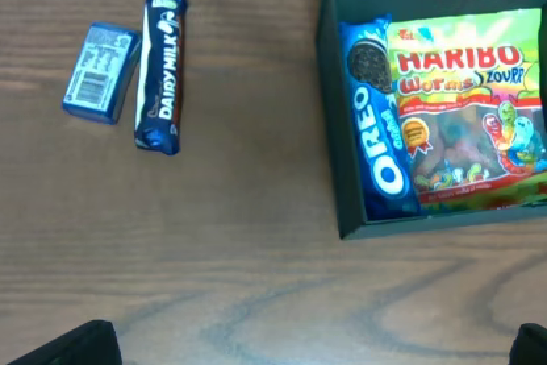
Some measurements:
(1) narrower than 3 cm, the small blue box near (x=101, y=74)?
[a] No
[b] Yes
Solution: a
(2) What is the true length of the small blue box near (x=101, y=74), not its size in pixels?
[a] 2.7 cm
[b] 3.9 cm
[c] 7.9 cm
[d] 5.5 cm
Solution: c
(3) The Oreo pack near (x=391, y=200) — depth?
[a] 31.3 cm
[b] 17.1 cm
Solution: a
